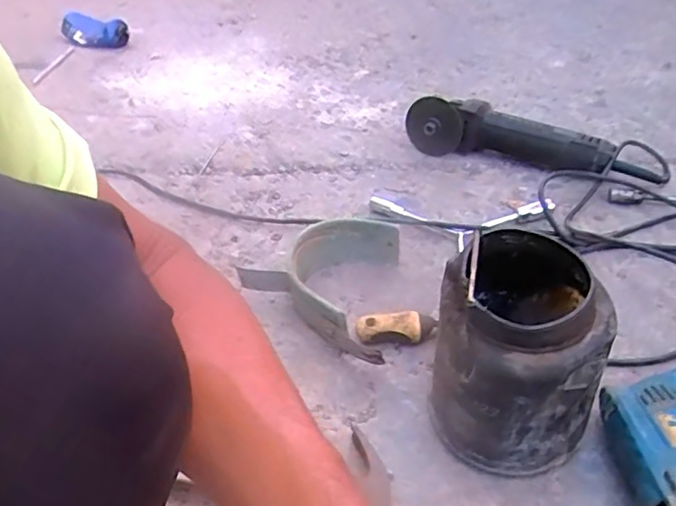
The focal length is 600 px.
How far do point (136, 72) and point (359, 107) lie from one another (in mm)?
545

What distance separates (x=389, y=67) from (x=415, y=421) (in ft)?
2.913

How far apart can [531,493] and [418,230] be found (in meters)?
0.377

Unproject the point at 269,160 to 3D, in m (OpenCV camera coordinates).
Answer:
(-0.112, -0.151, 0.981)

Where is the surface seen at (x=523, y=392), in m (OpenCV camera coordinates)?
(0.133, 0.100, 0.434)

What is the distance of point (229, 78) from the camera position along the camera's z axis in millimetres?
1217

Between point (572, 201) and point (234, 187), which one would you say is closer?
point (572, 201)

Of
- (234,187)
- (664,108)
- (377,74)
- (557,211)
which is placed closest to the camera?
(557,211)

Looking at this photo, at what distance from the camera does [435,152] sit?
3.174 feet

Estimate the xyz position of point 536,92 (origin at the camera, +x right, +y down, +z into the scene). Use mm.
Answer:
(366, -295, 1110)

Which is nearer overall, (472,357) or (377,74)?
(472,357)

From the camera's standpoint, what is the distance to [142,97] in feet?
4.028

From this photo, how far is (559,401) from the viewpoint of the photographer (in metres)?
0.467

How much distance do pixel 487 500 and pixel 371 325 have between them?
7.98 inches

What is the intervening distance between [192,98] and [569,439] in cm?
94.2

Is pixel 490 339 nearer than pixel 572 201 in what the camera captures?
Yes

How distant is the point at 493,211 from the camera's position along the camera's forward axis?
81.5cm

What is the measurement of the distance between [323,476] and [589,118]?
962 millimetres

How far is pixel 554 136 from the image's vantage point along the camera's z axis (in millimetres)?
871

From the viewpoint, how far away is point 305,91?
116.7 cm

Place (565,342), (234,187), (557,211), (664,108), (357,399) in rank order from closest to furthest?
1. (565,342)
2. (357,399)
3. (557,211)
4. (234,187)
5. (664,108)

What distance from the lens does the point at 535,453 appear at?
497 mm

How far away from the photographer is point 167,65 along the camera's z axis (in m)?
1.327
